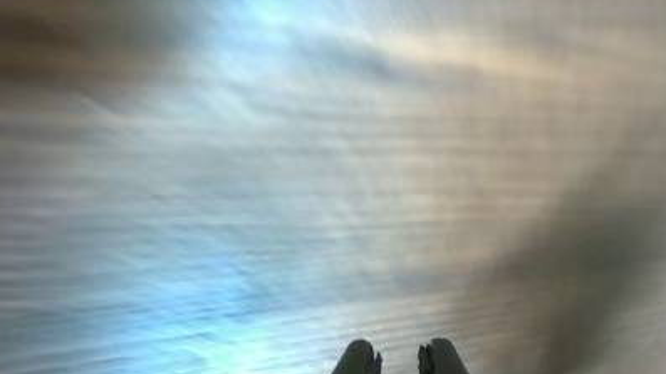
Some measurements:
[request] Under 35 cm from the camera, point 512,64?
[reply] yes
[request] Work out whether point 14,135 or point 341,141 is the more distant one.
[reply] point 341,141
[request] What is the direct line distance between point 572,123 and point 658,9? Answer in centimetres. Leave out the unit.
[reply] 4.5
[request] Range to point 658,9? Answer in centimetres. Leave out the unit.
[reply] 15.8
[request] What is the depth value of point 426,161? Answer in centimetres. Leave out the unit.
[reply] 15.2
